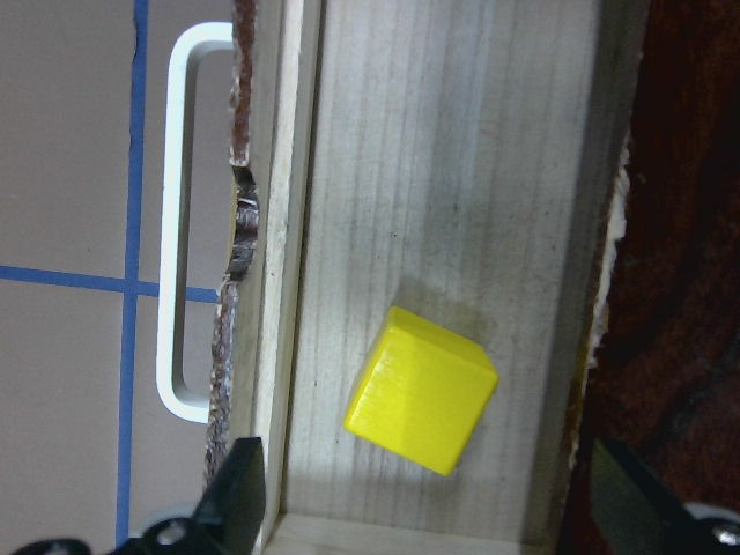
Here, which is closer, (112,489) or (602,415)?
(602,415)

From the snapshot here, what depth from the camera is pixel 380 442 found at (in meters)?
0.22

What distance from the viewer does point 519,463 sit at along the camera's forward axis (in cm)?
26.6

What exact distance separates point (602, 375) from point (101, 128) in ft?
1.16

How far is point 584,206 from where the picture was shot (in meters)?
0.25

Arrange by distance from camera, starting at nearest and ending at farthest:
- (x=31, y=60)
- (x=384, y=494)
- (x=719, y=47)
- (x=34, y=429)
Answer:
(x=719, y=47) < (x=384, y=494) < (x=31, y=60) < (x=34, y=429)

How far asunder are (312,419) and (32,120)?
0.956 feet

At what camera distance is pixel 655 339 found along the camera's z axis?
0.17 metres

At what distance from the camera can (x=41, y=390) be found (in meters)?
0.40

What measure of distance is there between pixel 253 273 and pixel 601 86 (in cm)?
17.3

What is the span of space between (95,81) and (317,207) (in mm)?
224

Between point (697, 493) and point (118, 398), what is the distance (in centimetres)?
36.7

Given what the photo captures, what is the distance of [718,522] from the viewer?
10.5 cm

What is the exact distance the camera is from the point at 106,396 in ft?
1.30

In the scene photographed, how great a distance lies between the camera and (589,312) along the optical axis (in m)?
0.18

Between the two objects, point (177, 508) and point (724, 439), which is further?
point (177, 508)

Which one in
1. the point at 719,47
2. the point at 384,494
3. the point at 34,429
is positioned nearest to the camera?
the point at 719,47

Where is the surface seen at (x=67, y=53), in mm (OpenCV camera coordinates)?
(-208, -154, 364)

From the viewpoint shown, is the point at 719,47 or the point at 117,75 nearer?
the point at 719,47

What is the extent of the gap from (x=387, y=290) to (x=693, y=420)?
0.13 meters

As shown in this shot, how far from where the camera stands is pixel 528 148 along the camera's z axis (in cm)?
24.4

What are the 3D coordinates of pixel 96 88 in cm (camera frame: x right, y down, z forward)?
(-19.0, -13.1, 36.7)

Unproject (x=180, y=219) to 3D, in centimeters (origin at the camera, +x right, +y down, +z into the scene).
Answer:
(-8.0, -2.5, 22.2)
